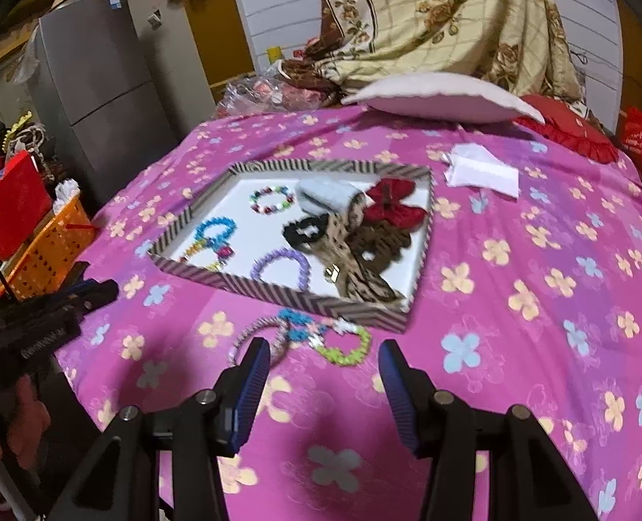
Give the pixel coordinates of the red bow.

(394, 206)

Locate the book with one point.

I can't answer that: there isn't a book in the photo.

Do you see a striped tray anywhere?

yes

Give me the depth of the point at (237, 259).

319 millimetres

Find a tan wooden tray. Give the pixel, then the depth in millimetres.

There isn't a tan wooden tray in this view.

For the point at (92, 299) and the point at (425, 101), which is farther from the camera?

the point at (425, 101)

